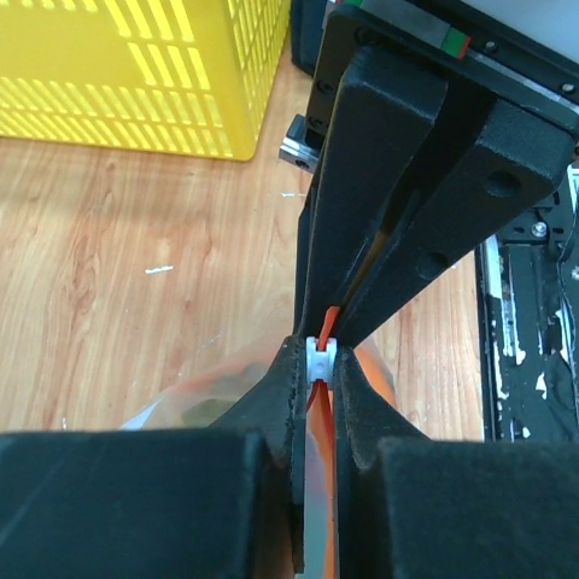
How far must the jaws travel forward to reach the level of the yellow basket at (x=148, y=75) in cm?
27.6
